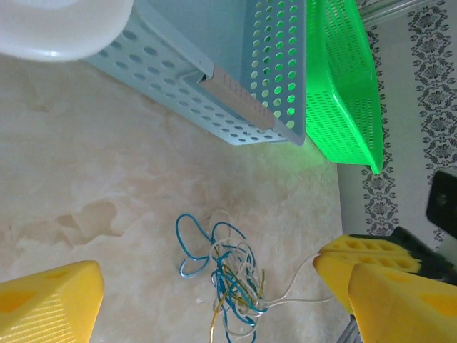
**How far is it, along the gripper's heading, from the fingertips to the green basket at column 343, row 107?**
approx. 29.5 cm

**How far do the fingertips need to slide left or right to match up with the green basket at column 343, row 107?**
15.2 cm to the right

